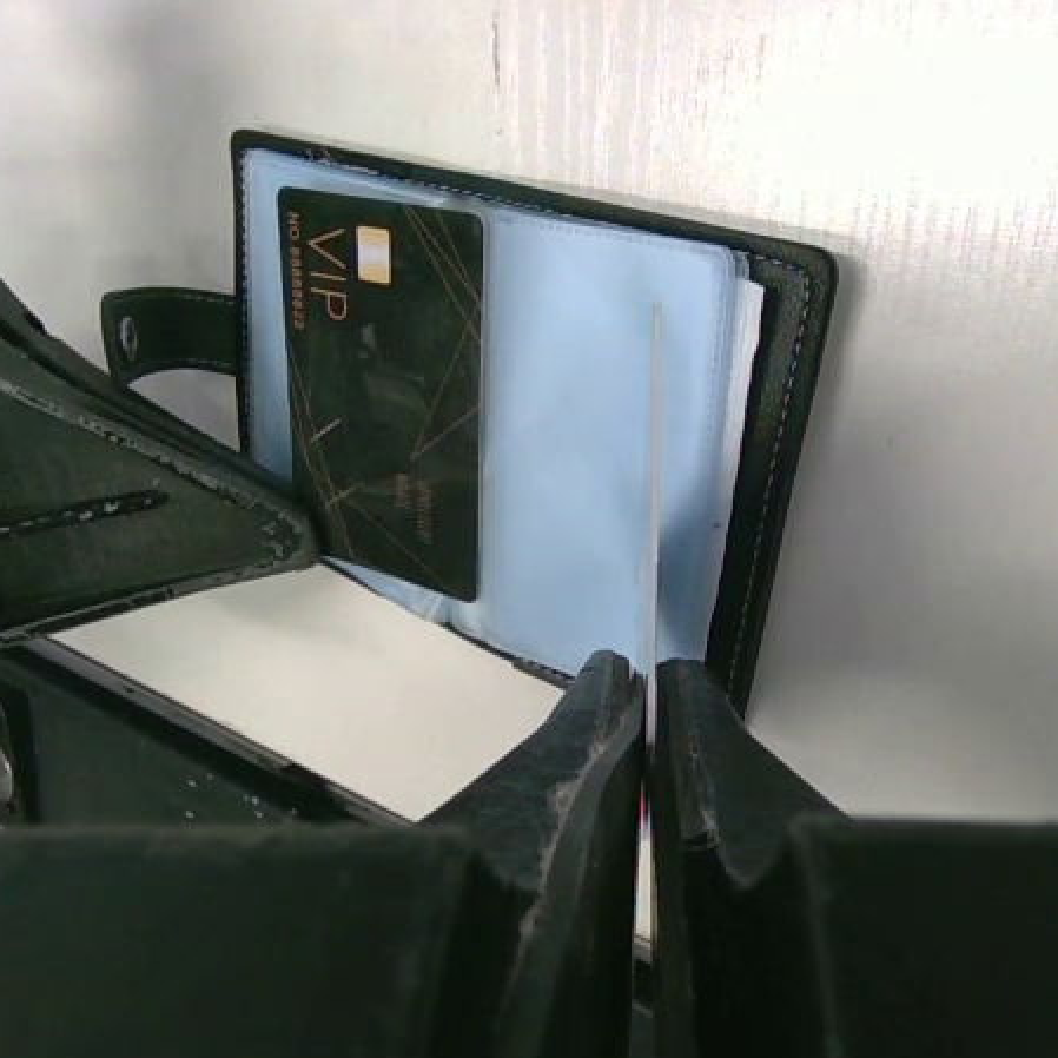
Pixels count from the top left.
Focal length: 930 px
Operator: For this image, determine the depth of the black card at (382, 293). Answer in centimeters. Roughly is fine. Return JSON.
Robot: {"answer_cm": 20}
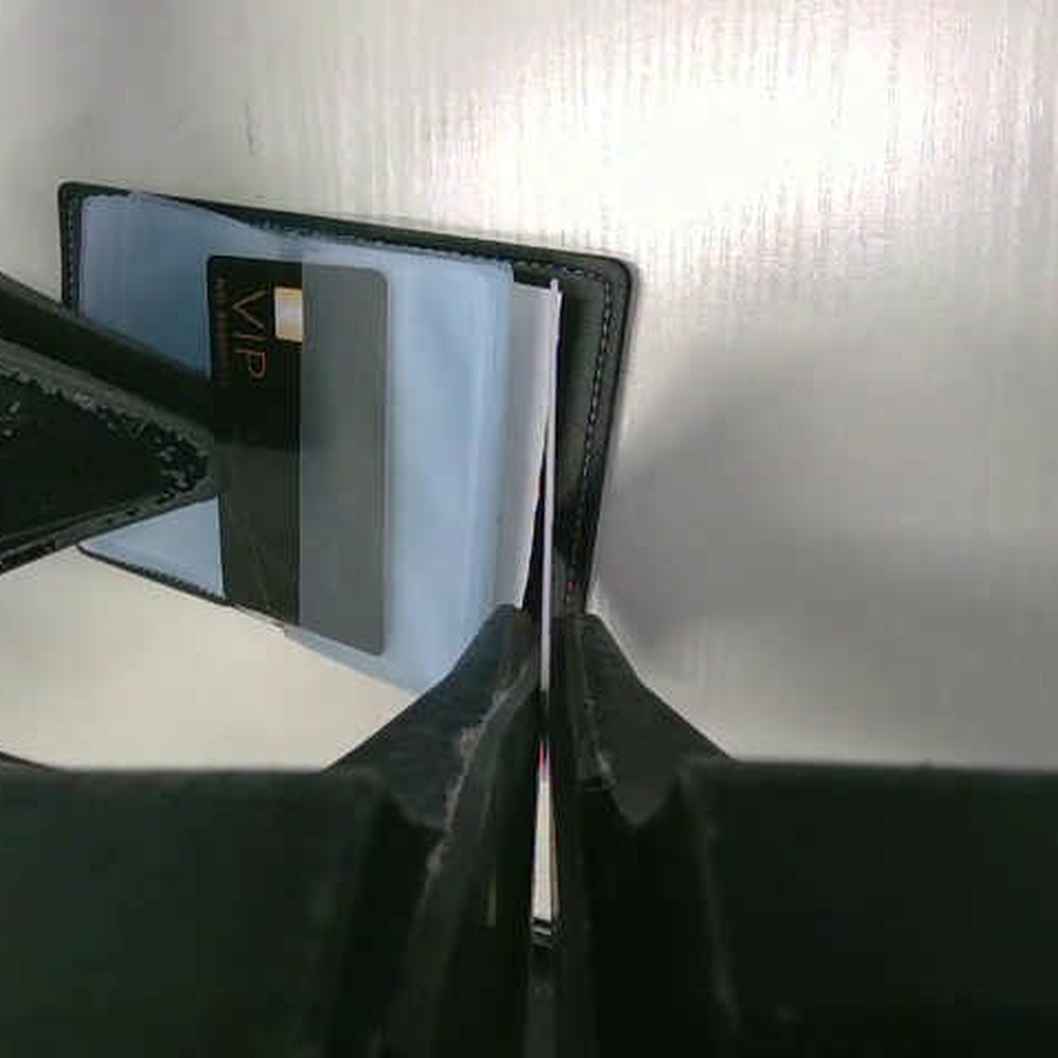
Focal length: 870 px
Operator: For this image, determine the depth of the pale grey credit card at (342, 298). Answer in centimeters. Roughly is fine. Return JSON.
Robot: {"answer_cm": 19}
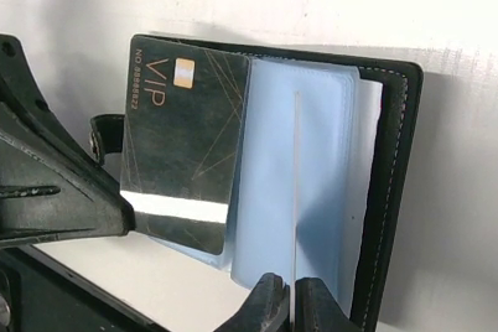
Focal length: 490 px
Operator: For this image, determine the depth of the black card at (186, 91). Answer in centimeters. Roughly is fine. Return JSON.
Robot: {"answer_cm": 19}
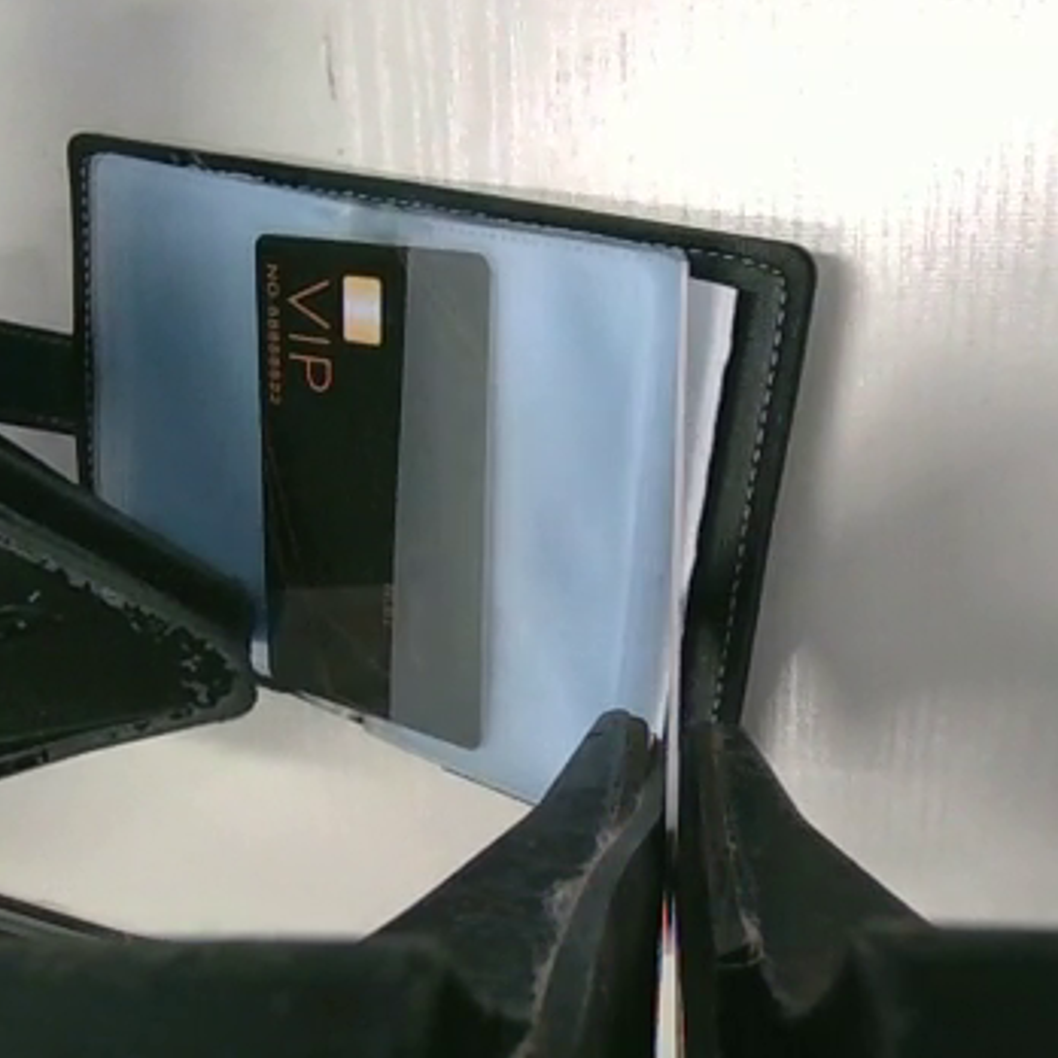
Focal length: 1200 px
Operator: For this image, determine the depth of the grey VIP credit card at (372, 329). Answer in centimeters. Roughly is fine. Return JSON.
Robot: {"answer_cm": 20}
